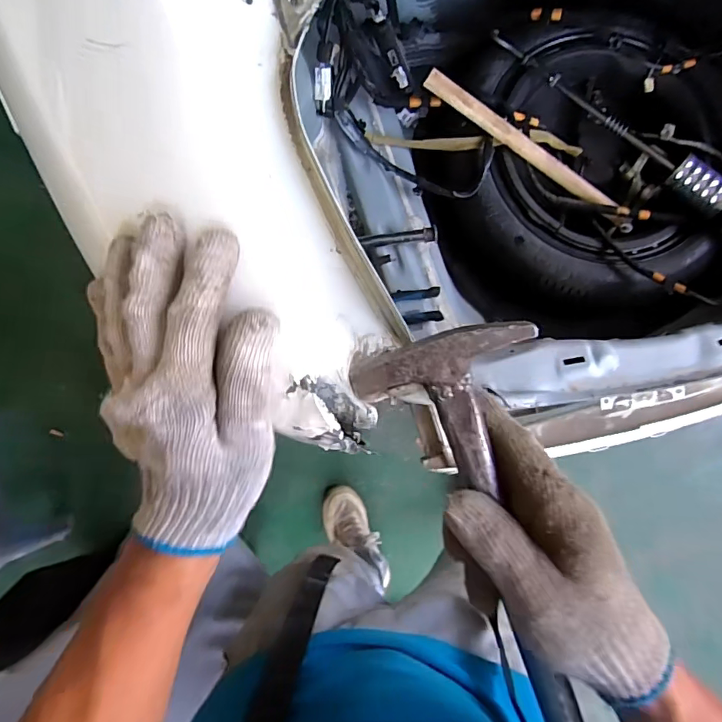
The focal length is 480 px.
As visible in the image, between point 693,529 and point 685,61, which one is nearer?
point 685,61

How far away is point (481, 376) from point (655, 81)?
739mm

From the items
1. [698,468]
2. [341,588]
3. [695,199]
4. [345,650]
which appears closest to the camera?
[345,650]

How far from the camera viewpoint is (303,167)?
29.3cm

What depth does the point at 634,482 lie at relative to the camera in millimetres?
1431

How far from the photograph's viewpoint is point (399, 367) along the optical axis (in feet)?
0.81

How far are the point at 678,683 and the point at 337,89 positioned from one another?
831mm

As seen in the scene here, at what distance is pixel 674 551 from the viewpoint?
141.4 centimetres

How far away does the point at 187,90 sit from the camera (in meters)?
0.27

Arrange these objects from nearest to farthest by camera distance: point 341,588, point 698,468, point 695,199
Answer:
point 341,588 → point 695,199 → point 698,468

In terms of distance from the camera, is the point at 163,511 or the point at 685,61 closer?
the point at 163,511

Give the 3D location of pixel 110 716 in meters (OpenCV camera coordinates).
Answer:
(-0.122, 0.173, 0.258)

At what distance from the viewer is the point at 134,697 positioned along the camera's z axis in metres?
0.27

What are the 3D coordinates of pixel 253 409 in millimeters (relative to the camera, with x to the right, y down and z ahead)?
(-55, 24, 257)

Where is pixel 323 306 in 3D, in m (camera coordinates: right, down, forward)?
(-0.023, -0.035, 0.306)

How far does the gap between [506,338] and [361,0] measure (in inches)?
29.13

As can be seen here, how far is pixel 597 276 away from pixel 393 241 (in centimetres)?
34.9

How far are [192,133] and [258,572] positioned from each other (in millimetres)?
887

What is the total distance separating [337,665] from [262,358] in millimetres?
325

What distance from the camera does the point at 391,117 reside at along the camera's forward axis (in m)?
0.86

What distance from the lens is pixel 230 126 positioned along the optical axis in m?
0.28

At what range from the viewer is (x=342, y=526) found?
120.6cm

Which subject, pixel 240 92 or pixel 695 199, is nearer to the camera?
pixel 240 92
